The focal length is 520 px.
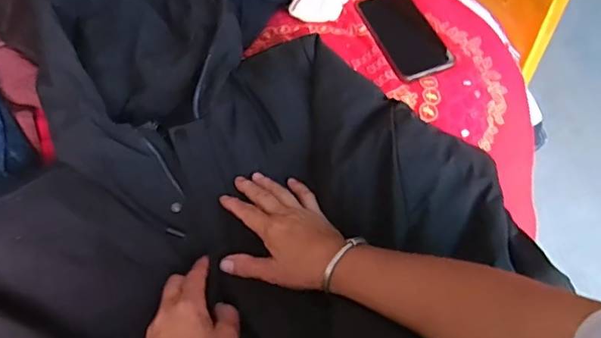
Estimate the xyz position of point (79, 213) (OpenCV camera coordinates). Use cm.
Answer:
(-22.6, 4.5, 52.5)

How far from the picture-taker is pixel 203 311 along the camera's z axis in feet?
1.50

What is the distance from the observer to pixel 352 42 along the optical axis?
700 millimetres

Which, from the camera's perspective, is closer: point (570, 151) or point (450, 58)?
point (450, 58)

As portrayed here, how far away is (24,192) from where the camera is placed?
20.38 inches

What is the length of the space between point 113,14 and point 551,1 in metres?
0.53

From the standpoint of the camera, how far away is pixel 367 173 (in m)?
0.53

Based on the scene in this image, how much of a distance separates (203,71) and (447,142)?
0.931 ft

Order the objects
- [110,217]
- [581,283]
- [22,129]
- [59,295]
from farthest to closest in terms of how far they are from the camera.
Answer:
[581,283] → [22,129] → [110,217] → [59,295]

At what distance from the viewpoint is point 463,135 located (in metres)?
0.63

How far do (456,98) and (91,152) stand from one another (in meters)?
0.43

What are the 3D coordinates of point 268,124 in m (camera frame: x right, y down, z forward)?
(-0.037, -0.051, 0.594)

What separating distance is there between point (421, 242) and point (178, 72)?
356 mm

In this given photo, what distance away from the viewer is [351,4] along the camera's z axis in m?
0.74

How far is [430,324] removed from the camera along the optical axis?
0.41m

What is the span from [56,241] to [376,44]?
45.0 centimetres

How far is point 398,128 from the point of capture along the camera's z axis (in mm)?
535

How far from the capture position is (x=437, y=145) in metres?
0.53

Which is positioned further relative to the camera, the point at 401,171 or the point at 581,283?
the point at 581,283

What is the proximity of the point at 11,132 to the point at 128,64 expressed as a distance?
166 mm

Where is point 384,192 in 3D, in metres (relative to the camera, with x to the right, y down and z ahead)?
(0.082, 0.022, 0.515)

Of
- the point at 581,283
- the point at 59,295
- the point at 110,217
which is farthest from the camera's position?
the point at 581,283

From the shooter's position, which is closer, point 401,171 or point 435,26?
point 401,171
